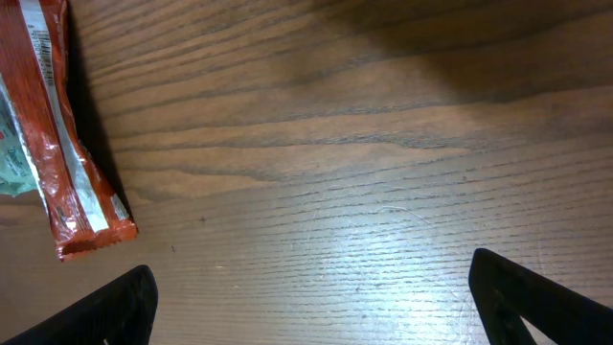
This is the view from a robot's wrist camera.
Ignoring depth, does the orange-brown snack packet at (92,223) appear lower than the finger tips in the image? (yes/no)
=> No
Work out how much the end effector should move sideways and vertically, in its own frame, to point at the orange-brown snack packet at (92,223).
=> 5.6 inches left; 1.8 inches down
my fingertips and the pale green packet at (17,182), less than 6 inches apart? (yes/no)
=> No
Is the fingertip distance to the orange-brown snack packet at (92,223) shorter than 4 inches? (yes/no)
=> No
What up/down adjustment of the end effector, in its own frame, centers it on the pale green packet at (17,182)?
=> 0.8 inches down
